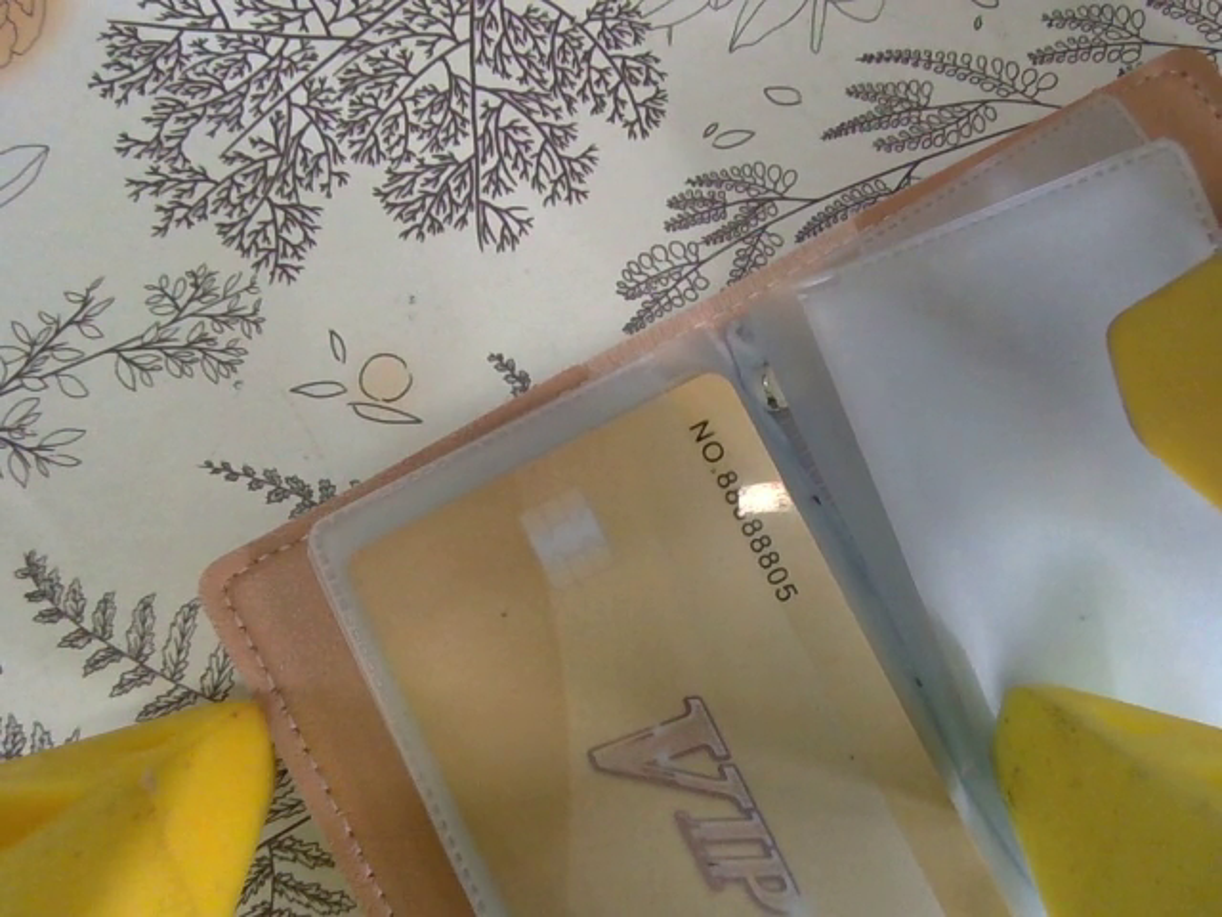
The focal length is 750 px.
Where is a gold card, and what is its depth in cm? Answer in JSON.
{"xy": [642, 682], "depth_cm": 9.2}
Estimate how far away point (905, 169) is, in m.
0.109
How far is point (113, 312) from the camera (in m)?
0.108
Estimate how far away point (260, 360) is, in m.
0.107
